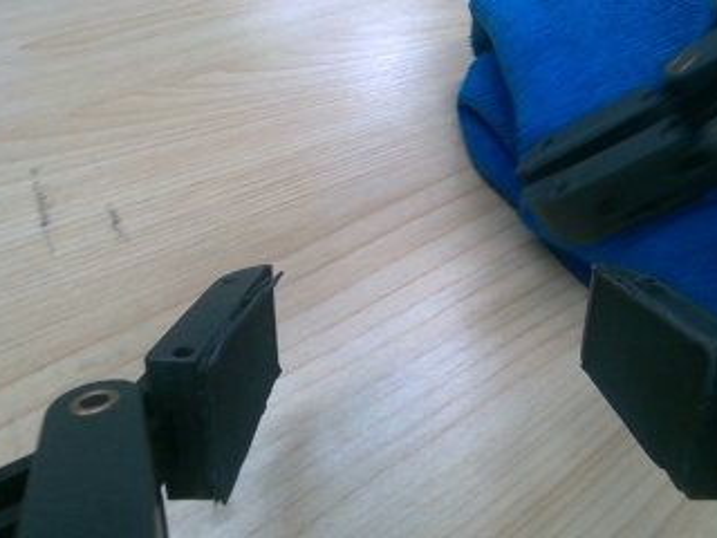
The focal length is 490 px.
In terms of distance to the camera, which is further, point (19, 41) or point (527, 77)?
point (19, 41)

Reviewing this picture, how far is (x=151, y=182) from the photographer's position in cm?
17.8

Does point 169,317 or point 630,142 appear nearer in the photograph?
point 630,142

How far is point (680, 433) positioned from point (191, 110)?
19.7 cm

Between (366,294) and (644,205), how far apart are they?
0.269 ft

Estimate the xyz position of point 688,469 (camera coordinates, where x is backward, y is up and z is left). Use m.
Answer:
(-0.064, -0.028, -0.046)

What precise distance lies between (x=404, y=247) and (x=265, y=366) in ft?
0.283

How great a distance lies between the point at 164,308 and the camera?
0.151m

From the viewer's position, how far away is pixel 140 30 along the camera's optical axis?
232mm

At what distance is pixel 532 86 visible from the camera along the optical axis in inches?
5.78

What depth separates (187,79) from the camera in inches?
8.34

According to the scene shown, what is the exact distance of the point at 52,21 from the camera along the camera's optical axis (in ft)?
0.764

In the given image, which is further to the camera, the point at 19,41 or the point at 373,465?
the point at 19,41

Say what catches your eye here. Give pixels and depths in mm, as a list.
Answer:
- cloth (599, 68): 138 mm

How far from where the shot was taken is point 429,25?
242mm

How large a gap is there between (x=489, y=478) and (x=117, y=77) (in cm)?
21.2

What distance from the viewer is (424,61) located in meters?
0.225

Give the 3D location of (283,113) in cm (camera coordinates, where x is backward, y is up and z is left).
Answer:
(-20.2, 6.4, 3.1)
